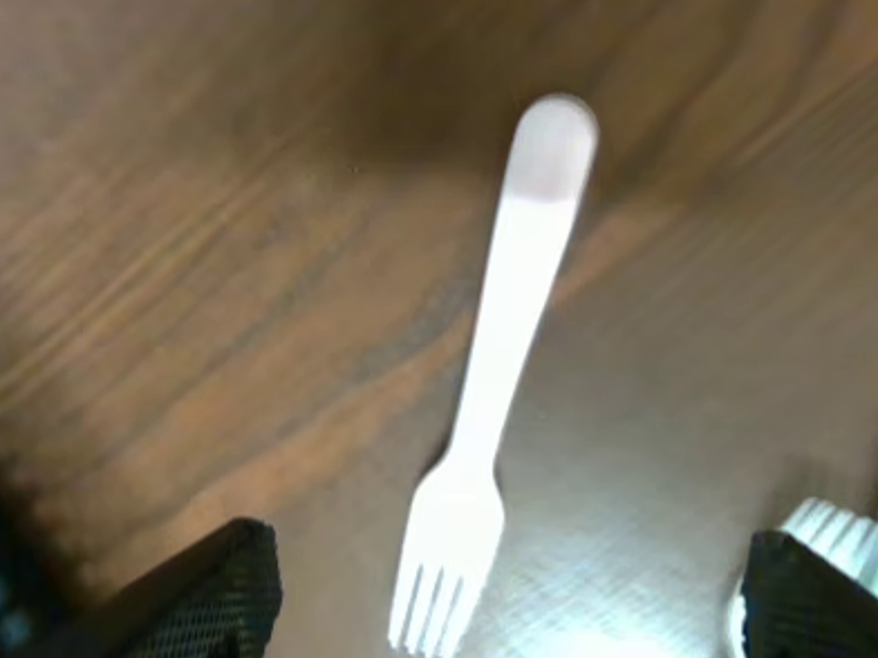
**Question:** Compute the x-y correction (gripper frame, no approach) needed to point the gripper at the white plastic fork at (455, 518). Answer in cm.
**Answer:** left by 1.6; down by 7.2

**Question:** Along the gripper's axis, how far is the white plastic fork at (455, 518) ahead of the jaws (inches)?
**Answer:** 3.9

